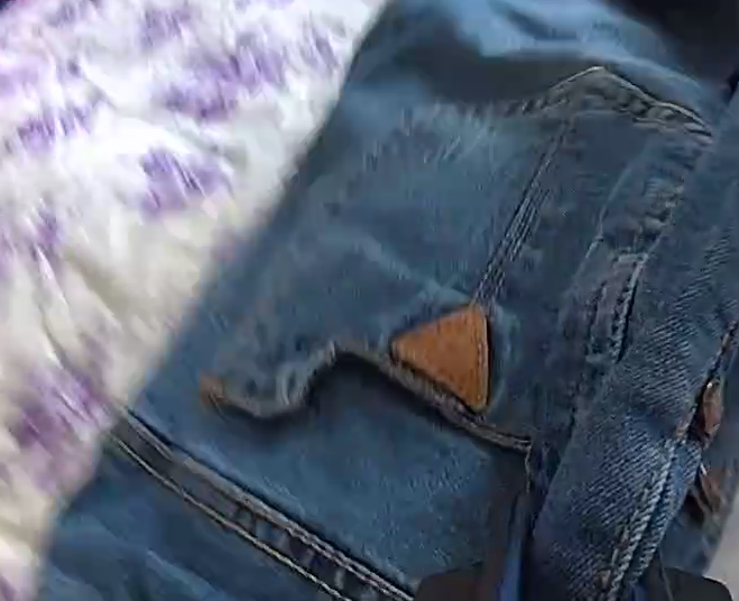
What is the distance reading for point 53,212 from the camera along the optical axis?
0.268 m

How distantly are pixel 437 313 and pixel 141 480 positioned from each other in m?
0.087

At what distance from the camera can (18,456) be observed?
210mm

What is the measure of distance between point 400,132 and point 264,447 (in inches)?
4.86

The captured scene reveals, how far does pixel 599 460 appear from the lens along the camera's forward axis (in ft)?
0.402

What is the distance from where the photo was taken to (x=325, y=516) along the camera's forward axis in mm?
142

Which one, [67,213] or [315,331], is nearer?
[315,331]

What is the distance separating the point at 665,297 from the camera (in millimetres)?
140

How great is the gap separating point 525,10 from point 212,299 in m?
0.177

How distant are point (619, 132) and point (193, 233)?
0.150 metres

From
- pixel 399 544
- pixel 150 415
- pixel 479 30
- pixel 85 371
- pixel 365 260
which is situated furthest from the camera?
pixel 479 30

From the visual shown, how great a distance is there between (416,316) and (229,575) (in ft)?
0.253

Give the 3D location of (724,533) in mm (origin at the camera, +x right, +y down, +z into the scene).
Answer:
(88, 59, 150)

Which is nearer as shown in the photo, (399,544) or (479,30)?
(399,544)

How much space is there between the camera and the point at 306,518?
14.3 centimetres

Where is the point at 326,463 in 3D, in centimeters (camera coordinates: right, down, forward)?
(-1.0, 3.6, 15.2)

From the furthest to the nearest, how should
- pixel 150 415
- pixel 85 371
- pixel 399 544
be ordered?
1. pixel 85 371
2. pixel 150 415
3. pixel 399 544

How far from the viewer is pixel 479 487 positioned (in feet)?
0.466

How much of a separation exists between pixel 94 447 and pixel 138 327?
0.043 meters

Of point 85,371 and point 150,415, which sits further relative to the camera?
point 85,371

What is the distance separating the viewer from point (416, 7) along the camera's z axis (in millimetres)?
289

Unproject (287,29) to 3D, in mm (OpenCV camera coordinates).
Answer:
(-49, -140, 343)

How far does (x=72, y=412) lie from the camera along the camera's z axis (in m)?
0.214
